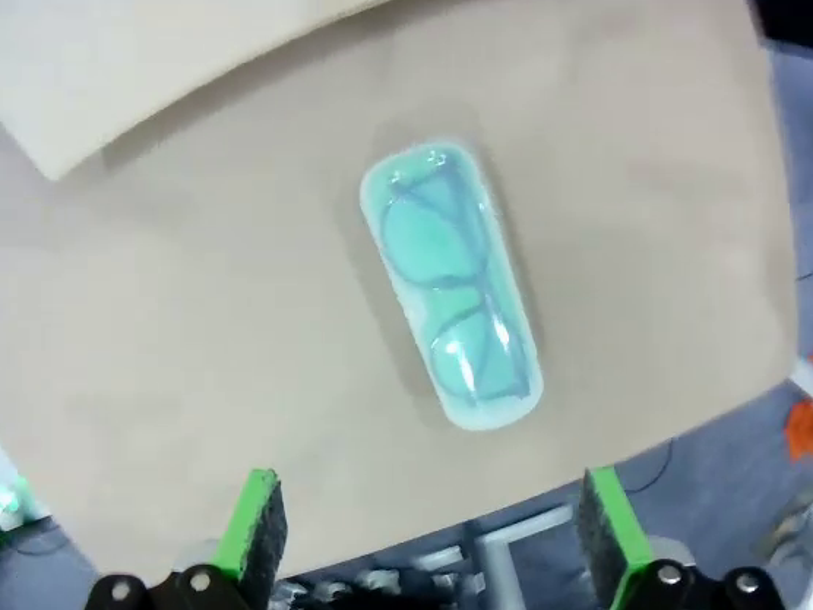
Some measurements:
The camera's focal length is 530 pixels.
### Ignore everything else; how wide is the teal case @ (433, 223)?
Around 60 millimetres

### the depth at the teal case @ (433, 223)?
Around 255 millimetres

